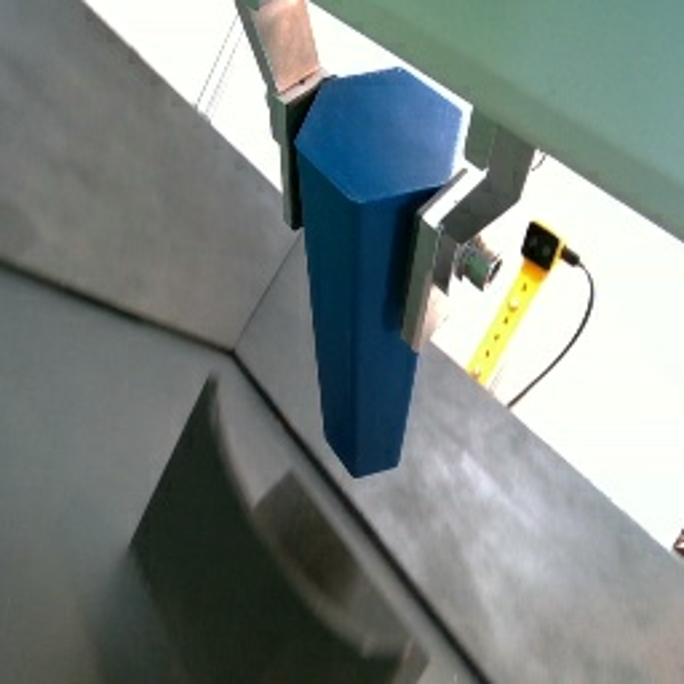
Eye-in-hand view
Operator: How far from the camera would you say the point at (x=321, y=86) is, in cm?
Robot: Close to 13.5 centimetres.
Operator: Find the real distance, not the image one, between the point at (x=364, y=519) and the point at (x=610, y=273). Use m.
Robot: Best guess: 0.507 metres.
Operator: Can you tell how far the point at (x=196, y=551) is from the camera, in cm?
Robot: It's about 18.0 centimetres away.
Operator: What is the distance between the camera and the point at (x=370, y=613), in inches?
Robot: I'd say 9.2 inches.
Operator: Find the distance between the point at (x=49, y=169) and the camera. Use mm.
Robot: Roughly 333 millimetres from the viewpoint.
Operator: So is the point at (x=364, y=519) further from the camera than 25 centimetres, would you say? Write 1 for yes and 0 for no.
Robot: 1
